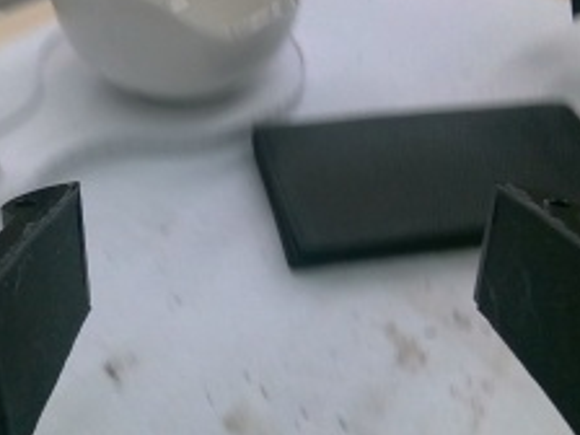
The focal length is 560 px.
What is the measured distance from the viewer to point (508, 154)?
0.994 ft

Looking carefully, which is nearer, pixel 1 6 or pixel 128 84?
pixel 128 84

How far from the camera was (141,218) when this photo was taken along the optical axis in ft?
0.873

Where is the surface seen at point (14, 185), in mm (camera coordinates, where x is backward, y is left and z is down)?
(-254, 131, -15)

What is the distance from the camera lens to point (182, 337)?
22.3 centimetres

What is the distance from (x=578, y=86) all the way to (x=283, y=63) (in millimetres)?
204

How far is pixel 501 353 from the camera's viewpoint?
0.781 ft

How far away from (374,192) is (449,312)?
63mm

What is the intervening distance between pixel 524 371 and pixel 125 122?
0.730 ft

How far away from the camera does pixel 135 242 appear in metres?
0.256

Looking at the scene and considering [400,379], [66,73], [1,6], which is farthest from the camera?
[1,6]

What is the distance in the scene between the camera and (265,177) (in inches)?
11.07

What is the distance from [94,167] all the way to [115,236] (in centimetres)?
5.3

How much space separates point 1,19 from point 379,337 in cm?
38.7

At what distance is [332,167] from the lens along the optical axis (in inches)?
11.06

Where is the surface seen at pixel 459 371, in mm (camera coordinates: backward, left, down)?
(-229, -66, 61)

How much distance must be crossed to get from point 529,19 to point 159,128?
0.334m

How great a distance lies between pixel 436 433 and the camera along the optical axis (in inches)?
8.24

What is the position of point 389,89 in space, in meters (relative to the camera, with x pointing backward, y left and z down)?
(-0.374, -0.064, -0.084)

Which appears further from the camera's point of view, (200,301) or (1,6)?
(1,6)

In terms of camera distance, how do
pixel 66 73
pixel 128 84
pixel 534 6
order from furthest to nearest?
pixel 534 6
pixel 66 73
pixel 128 84

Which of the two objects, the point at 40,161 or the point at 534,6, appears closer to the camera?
the point at 40,161

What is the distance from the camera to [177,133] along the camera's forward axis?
0.296 metres
